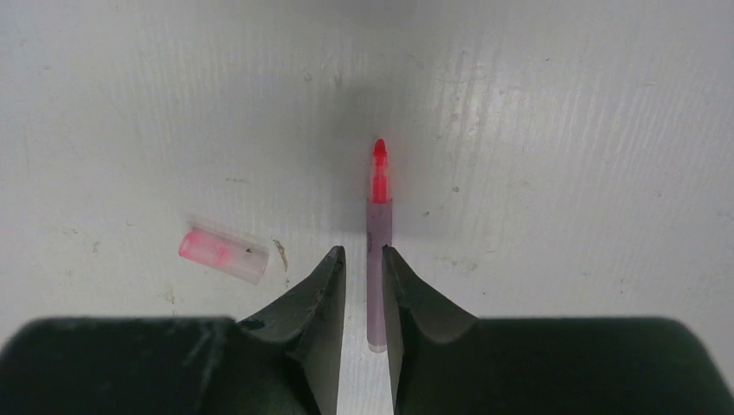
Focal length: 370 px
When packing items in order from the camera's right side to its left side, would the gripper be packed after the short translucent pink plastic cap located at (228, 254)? no
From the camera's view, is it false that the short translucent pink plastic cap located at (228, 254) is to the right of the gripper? yes
